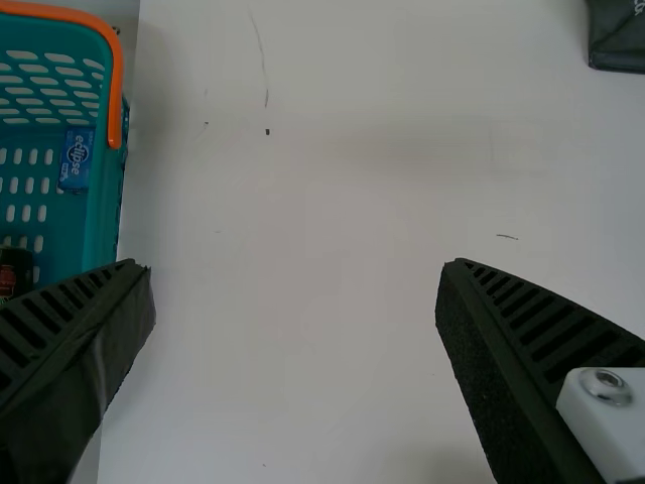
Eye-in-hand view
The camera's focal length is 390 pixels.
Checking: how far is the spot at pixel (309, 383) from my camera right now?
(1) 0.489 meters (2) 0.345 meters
(2)
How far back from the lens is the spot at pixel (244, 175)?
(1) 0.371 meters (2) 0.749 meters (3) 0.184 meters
(1)
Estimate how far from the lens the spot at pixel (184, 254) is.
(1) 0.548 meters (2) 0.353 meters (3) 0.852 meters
(2)
